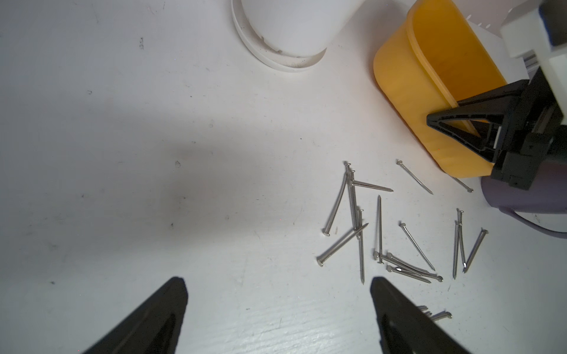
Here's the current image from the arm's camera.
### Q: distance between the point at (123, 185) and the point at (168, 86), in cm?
9.0

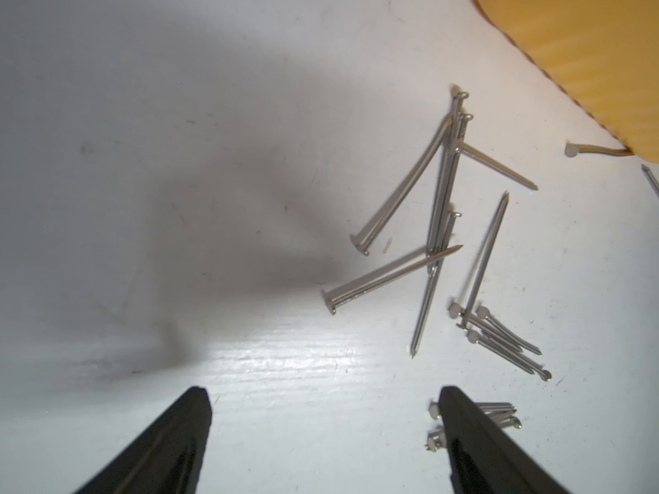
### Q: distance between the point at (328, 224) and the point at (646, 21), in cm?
14.0

